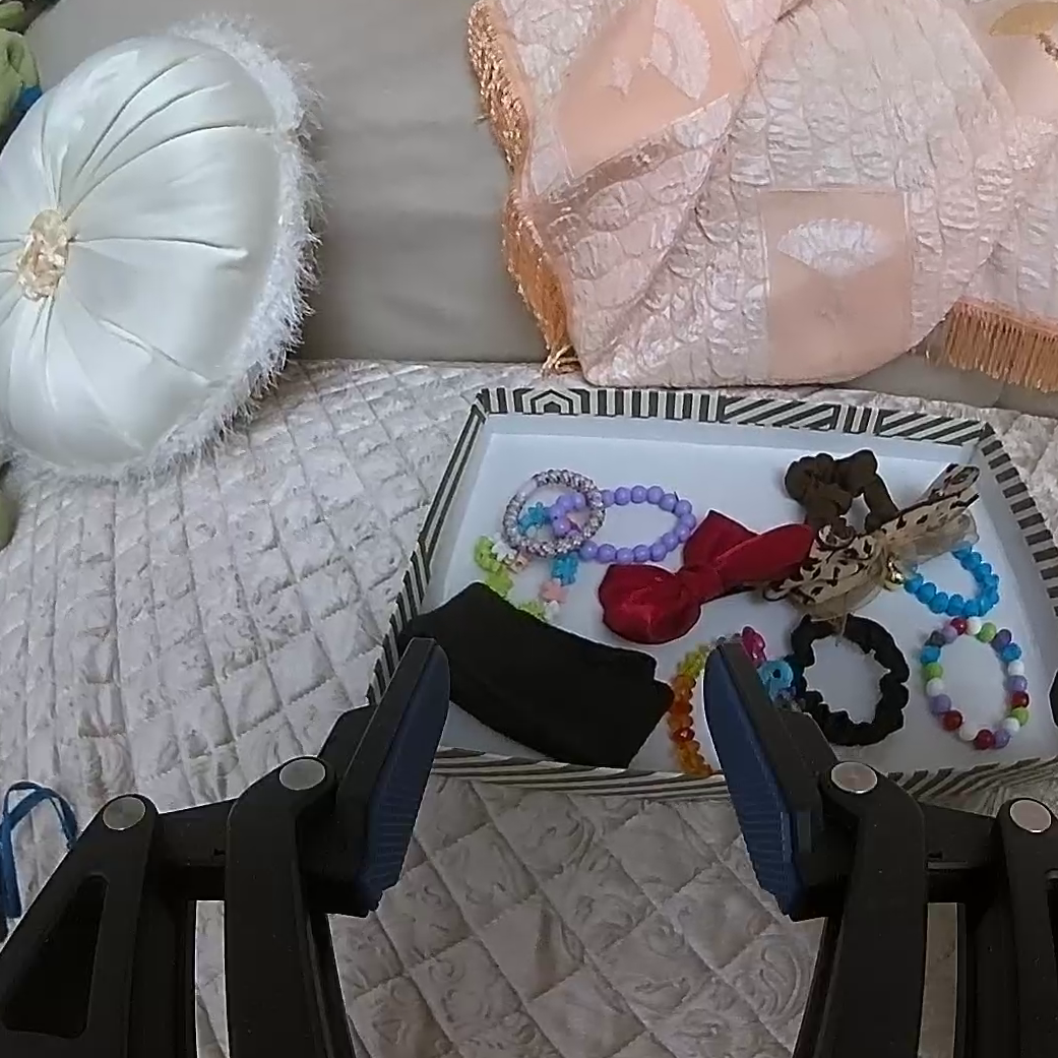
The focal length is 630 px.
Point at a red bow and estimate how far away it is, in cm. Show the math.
Position in the image: (651, 604)
Opposite edges: (605, 622), (788, 524)
Span in pixels = sqrt((788 - 605)^2 + (622 - 524)^2) = 208 px
Real span ≈ 9.7 cm
Distance from the camera = focal length * real span / span in pixels = 630 * 9.7 / 208 = 29.4 cm
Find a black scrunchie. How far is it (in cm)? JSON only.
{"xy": [861, 631], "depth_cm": 26.8}
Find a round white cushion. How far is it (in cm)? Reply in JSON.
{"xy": [132, 301], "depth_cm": 33.2}
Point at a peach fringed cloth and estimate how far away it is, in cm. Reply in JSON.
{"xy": [810, 113], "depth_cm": 32.9}
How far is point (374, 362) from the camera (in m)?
0.529
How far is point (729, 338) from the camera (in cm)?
40.4
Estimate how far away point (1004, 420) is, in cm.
40.6
